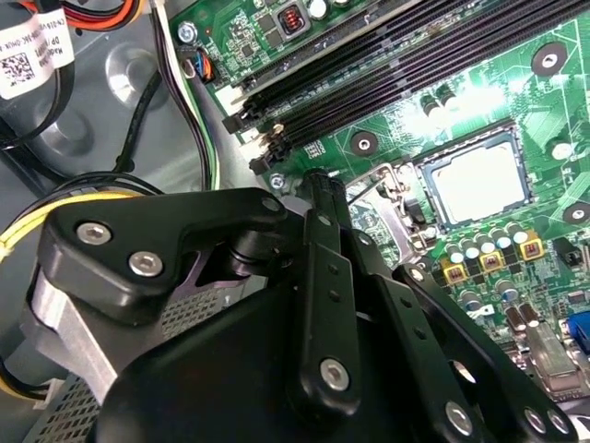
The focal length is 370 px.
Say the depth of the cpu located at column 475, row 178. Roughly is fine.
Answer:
16 centimetres.
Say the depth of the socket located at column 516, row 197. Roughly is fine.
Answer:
16 centimetres.
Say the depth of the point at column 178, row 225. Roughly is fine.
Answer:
9 centimetres.
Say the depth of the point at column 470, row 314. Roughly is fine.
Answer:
21 centimetres.
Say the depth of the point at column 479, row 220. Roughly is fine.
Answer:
17 centimetres.
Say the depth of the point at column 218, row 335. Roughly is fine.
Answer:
7 centimetres.
